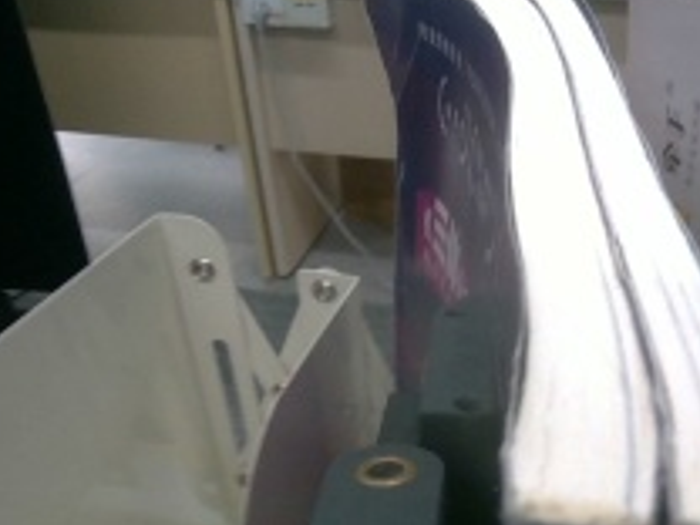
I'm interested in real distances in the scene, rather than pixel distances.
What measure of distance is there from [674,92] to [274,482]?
148 mm

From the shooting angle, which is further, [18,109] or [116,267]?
[18,109]

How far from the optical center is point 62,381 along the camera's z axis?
0.238 m

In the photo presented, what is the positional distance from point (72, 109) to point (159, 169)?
64.1 cm

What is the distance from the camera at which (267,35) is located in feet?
4.876

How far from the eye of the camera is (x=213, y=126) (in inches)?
64.09

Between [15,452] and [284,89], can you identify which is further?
[284,89]

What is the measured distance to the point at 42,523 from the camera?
0.774ft

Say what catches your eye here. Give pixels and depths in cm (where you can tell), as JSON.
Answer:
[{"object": "cream bookend", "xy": [109, 439], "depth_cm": 26.3}, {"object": "thick purple-covered book", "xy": [563, 287]}]

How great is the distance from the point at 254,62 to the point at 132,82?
0.273 meters

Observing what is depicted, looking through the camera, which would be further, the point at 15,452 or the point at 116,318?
the point at 116,318

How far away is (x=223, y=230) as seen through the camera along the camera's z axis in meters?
2.025

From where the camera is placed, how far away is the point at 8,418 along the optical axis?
0.218 meters

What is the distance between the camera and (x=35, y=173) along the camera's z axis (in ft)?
4.589

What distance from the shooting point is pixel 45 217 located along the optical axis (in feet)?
4.732

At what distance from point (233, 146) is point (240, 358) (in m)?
1.379

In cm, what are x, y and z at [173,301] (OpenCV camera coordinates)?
(-6.4, 1.5, 28.8)

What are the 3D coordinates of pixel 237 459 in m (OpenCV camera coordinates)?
(-0.048, 0.087, 0.332)
